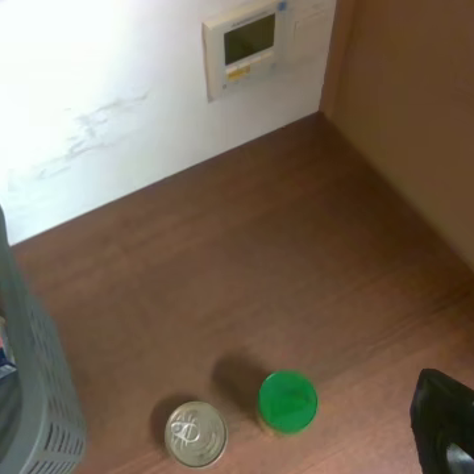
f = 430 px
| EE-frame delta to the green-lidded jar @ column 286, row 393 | 102 millimetres to the right, 290 millimetres down and 293 millimetres forward. |
